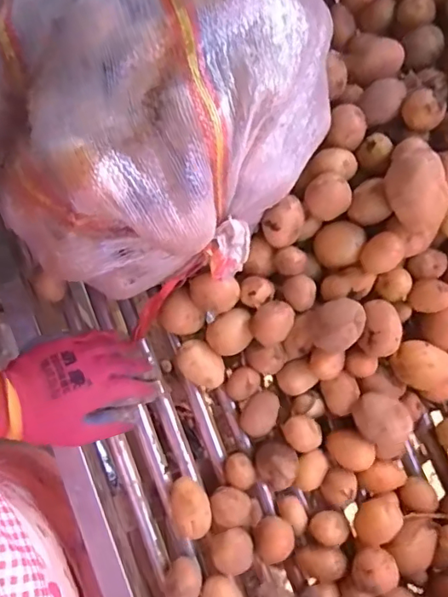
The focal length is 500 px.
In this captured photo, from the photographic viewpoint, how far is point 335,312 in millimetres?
462

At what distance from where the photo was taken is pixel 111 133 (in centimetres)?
34.3

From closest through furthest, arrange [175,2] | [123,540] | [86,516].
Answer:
[175,2] < [86,516] < [123,540]

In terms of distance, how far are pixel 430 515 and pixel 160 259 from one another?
35.7 cm

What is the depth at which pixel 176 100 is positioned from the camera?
1.150 feet

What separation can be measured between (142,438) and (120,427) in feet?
0.184

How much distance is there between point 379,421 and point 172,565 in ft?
0.784

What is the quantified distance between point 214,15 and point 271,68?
5.5cm

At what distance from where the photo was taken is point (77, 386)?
40.3 cm

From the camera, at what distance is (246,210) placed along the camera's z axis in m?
0.406

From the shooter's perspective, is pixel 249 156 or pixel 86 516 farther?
pixel 86 516

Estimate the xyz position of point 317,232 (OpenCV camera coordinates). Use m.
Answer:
(0.088, -0.062, 0.510)

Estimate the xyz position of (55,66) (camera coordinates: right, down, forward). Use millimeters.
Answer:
(-124, -167, 370)

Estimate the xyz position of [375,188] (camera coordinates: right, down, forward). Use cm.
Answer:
(13.6, -9.8, 49.1)

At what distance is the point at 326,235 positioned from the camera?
0.502 m

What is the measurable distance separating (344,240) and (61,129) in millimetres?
273

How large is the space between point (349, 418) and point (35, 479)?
1.139 feet

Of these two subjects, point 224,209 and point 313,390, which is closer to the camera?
point 224,209

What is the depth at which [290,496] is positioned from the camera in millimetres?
491

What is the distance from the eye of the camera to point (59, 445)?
0.414 metres

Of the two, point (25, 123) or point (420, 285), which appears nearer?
point (25, 123)

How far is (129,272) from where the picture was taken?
0.413 meters

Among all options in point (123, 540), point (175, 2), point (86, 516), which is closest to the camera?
point (175, 2)
